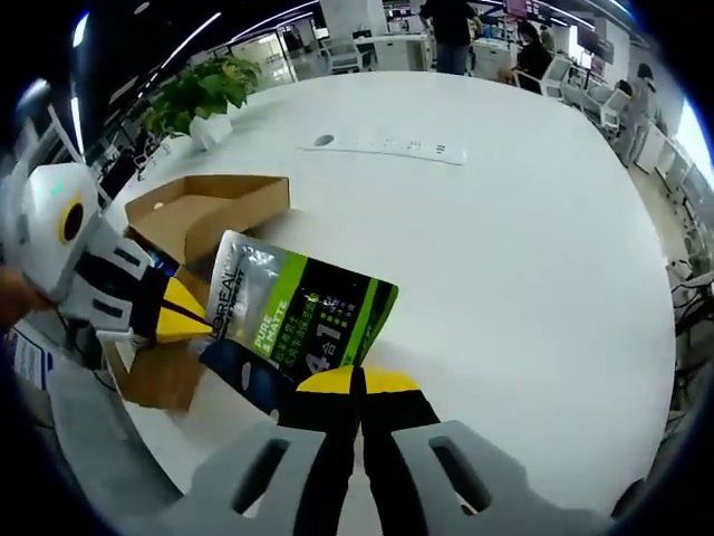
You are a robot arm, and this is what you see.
Compute the norm of the vector from the point at <335, 362> to the point at <490, 140>. Answer in inches. Roughly is fine. 16
The point at <241, 417> and the point at <490, 140>: which is further from the camera? point at <490, 140>
which of the point at <443, 343> and the point at <258, 375> does the camera see from farther away point at <443, 343>
how far away is the point at <306, 103> from the camera in this shot
Answer in inches. Roughly is fine. 22
If I'm looking through this camera, how far away is the point at <289, 154>, in inches? Roughly is fine. 16
